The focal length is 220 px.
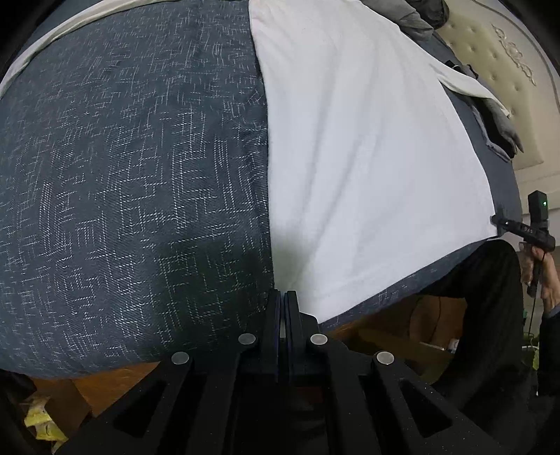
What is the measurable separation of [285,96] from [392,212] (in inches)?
5.93

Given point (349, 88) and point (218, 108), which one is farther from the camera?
point (349, 88)

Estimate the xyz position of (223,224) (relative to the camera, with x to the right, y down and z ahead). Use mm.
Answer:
(-38, -8, 138)

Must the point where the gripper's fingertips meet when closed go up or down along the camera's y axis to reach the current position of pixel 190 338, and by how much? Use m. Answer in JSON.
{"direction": "down", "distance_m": 0.031}

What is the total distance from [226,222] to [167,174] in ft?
0.173

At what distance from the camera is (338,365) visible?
62 mm

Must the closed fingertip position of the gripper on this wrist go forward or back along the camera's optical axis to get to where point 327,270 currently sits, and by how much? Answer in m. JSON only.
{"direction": "forward", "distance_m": 0.030}

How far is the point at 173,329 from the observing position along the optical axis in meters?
0.116

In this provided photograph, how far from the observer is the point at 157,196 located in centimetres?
12.3

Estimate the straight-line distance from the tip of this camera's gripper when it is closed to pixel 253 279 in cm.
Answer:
2.2

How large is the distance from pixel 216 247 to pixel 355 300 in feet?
0.383

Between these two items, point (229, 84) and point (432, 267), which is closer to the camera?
point (229, 84)

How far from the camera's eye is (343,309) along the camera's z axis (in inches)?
6.38

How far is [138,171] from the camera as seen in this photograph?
0.392 ft

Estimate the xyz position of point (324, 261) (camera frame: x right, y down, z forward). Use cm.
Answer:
(3.3, 1.9, 16.1)

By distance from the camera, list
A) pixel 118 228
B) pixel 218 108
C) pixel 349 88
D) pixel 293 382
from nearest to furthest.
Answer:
pixel 293 382
pixel 118 228
pixel 218 108
pixel 349 88

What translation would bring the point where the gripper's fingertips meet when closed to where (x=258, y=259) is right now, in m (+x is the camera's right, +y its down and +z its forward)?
(-0.015, -0.019, 0.014)

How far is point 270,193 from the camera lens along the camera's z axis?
0.155m

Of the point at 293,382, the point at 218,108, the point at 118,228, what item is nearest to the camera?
the point at 293,382

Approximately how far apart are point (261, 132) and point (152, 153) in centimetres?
8.6

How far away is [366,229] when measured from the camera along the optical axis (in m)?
0.179

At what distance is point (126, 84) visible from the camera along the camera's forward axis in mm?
119

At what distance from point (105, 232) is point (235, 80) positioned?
166 mm

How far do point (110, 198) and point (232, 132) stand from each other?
102mm

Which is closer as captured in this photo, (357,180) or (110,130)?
(110,130)

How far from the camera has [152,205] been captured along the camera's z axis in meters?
0.121

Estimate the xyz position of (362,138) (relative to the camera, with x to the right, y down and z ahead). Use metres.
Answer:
(0.082, -0.100, 0.193)
